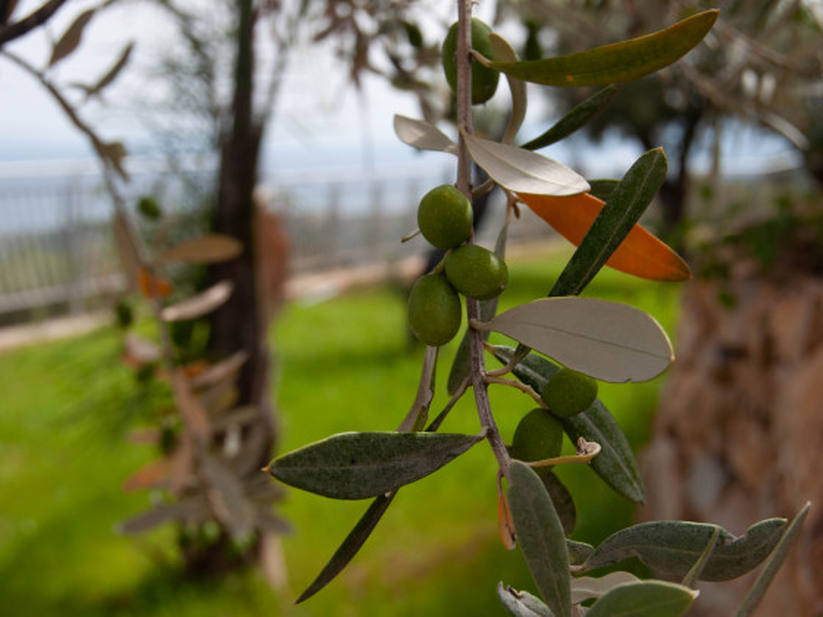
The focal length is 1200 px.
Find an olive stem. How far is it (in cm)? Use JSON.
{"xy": [516, 387], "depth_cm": 28.2}
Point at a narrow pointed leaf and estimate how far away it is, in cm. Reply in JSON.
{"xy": [615, 58], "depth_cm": 27.7}
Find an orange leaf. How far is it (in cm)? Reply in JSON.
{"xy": [626, 253], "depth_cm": 29.9}
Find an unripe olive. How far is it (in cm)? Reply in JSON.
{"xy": [478, 69], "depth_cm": 33.4}
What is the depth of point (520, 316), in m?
0.277
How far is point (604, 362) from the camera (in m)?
0.264
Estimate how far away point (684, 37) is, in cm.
26.6
